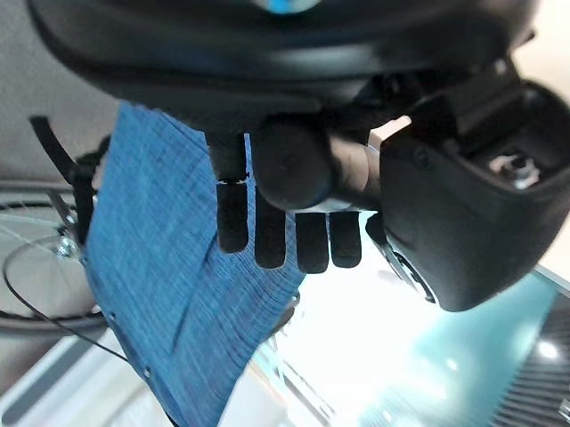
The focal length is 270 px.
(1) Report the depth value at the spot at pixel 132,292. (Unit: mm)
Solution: 409 mm
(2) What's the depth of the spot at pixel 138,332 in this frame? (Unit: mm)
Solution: 402 mm
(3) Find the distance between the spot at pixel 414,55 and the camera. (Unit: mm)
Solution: 49 mm
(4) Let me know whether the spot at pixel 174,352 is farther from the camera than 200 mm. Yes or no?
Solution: yes
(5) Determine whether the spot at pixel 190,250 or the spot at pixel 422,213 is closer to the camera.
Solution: the spot at pixel 422,213
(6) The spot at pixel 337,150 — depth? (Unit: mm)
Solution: 80 mm
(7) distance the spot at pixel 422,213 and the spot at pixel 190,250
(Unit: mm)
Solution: 300 mm
